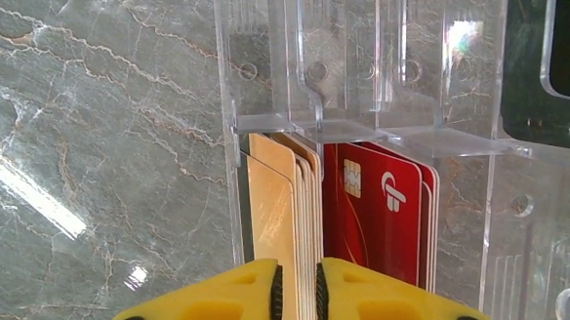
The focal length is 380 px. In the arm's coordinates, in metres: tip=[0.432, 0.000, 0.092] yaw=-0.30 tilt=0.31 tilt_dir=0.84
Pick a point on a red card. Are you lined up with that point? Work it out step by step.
Red card: pixel (372, 188)
Where the gripper would land: (291, 237)
Error right in the picture ≈ 0.022 m
Error up in the picture ≈ 0.016 m
Picture right, in the arm's axes = (cos(yaw), sin(yaw)) = (cos(-0.30), sin(-0.30)) = (0.955, -0.296)
Picture up, in the arm's axes = (-sin(yaw), cos(yaw)) = (0.296, 0.955)
Move = error right × picture right + error up × picture up = 0.022 × (0.955, -0.296) + 0.016 × (0.296, 0.955) = (0.026, 0.009) m
Target = tip + move = (0.432, 0.000) + (0.026, 0.009) = (0.458, 0.009) m
Length of the move = √(0.026² + 0.009²) = 0.028 m
Lined up (within 0.02 m)? 0.028 ≥ 0.02, so no
